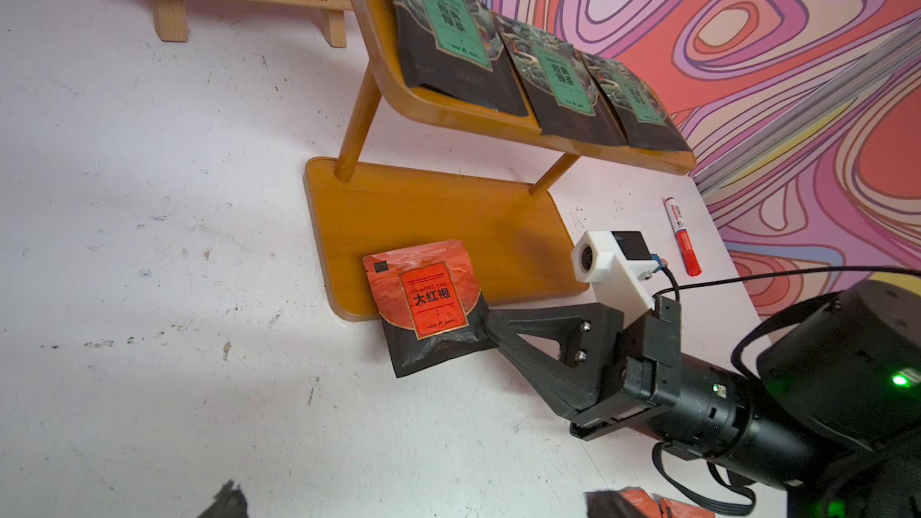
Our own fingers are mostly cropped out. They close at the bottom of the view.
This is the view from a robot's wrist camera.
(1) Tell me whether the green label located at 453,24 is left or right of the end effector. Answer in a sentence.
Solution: Measured against the claw, the green label located at 453,24 lies right.
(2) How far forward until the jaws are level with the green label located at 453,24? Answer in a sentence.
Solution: For the fingertips to be even with the green label located at 453,24, the arm must advance 15.5 centimeters.
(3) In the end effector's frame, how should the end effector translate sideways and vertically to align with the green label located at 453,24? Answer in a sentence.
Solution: It's 1.8 centimeters right and 12.7 centimeters up in the gripper's frame.
